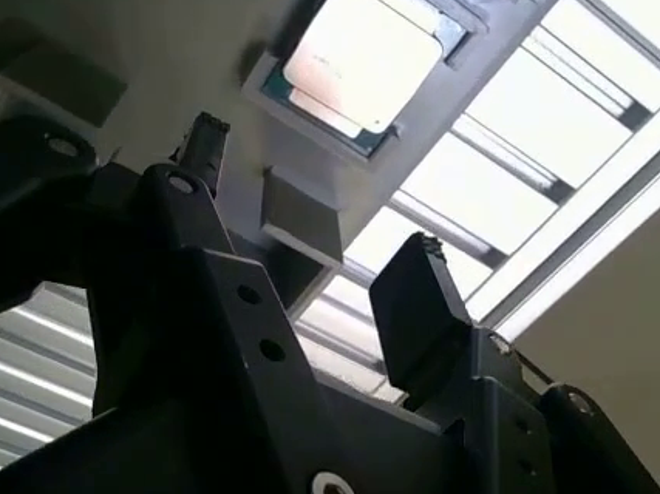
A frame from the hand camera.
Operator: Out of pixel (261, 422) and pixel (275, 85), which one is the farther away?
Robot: Pixel (275, 85).
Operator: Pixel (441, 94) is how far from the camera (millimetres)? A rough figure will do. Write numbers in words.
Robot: Two hundred twenty-two millimetres.
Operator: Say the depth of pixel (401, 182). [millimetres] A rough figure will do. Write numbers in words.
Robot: Two hundred forty-four millimetres.
